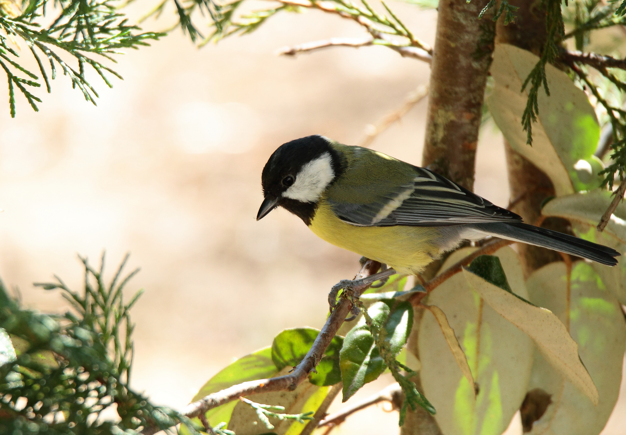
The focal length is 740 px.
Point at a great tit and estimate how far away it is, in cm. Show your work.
Location: (392, 205)
Opposite edges: (262, 175), (614, 260)
Span in the image = sqrt((614 - 262)^2 + (260 - 175)^2) = 362 px
Real span ≈ 15.7 cm
Distance from the camera = focal length * real span / span in the image = 740 * 15.7 / 362 = 32.1 cm
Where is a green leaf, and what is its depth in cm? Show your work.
Location: (552, 123)
Opposite edges: (496, 44), (594, 187)
Span in the image = sqrt((594 - 496)^2 + (187 - 44)^2) = 173 px
Real span ≈ 6.5 cm
Distance from the camera = focal length * real span / span in the image = 740 * 6.5 / 173 = 27.8 cm
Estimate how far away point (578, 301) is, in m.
0.270
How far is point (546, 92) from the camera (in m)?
0.267
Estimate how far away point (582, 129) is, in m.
0.275
